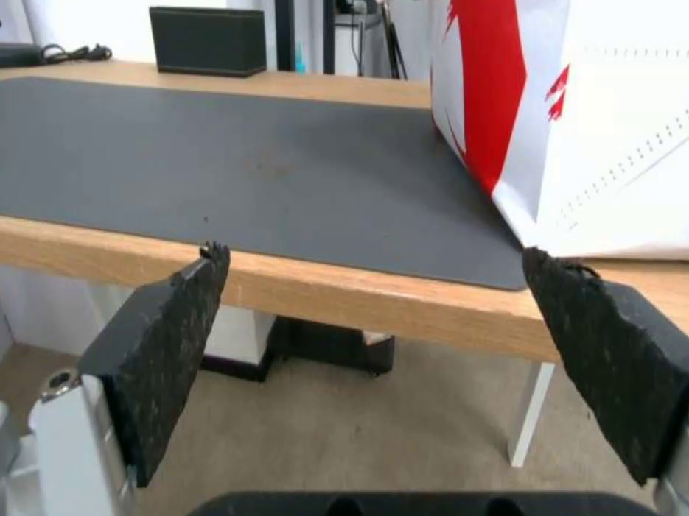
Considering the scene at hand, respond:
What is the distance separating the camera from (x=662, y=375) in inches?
2.90

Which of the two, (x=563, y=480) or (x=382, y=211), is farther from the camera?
(x=563, y=480)

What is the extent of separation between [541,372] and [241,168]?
871mm

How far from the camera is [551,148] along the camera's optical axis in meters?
0.223

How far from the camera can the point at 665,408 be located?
0.073 m

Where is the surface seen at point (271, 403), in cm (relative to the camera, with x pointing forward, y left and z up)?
(118.4, 24.0, -36.0)

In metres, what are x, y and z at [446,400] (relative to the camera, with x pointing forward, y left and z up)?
(1.212, -0.346, -0.366)

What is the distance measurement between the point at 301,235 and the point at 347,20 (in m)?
1.737

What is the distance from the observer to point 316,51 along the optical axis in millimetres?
1500

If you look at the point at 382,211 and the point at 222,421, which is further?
the point at 222,421

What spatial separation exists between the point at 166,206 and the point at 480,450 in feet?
3.520

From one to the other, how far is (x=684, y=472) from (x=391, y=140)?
393 millimetres

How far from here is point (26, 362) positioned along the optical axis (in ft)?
4.392

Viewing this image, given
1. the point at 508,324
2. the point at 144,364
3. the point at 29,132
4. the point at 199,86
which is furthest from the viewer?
the point at 199,86

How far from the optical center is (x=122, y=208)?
291 millimetres

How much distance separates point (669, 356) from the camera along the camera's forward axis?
0.073m

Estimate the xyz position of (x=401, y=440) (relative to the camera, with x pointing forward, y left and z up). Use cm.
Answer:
(109.6, -17.7, -42.2)

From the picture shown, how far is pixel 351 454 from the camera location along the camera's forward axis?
1058 millimetres

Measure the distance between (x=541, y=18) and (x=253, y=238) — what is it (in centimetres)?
21.1

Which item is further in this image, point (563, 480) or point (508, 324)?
point (563, 480)

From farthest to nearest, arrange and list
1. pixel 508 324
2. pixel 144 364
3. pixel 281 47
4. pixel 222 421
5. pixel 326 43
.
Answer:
pixel 326 43 > pixel 222 421 > pixel 281 47 > pixel 508 324 > pixel 144 364

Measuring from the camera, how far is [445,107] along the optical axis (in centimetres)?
31.4

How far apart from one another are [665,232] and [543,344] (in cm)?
11.2
